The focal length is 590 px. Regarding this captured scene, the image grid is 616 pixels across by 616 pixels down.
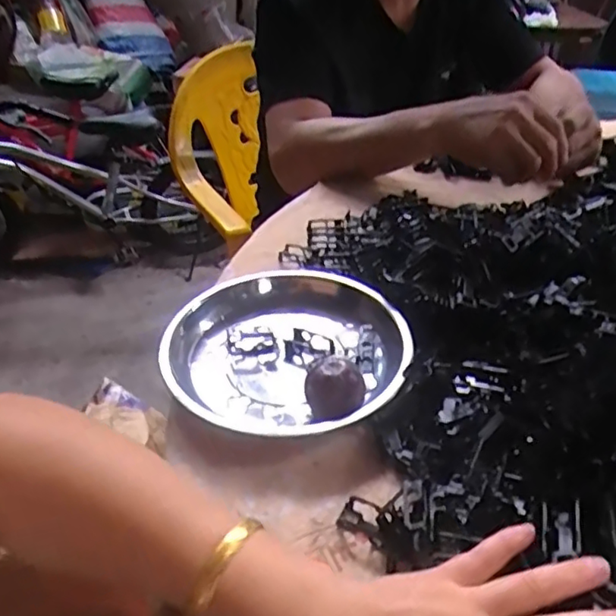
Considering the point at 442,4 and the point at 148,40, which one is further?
the point at 148,40

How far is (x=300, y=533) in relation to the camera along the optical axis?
1.152 feet

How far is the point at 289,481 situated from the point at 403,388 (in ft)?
0.349

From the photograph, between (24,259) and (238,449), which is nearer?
(238,449)

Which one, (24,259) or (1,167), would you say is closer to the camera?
(1,167)

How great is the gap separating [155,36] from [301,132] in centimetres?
210.9

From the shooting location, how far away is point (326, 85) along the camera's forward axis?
96.4 cm

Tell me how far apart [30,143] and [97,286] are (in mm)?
642

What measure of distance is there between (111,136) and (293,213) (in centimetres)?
126.4

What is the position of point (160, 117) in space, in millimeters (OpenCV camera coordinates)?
(-465, -601, 1843)

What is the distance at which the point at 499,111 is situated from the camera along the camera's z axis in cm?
61.6

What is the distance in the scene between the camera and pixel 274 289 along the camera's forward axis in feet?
1.657

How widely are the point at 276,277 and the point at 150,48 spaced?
2.434 m

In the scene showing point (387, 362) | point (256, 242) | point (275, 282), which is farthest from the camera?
point (256, 242)

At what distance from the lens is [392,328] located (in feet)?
1.542

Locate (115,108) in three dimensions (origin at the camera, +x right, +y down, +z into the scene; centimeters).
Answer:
(-72.8, -75.6, 221.4)

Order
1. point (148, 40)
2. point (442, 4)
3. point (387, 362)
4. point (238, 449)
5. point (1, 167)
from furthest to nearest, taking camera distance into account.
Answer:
point (148, 40), point (1, 167), point (442, 4), point (387, 362), point (238, 449)

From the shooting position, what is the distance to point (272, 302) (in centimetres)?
50.3

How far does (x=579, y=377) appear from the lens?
1.196ft

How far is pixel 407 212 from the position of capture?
62.4 centimetres

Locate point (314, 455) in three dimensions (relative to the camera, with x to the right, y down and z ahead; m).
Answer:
(0.004, 0.100, 0.396)

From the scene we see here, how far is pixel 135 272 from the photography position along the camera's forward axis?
1985 millimetres

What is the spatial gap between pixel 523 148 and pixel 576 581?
447 millimetres
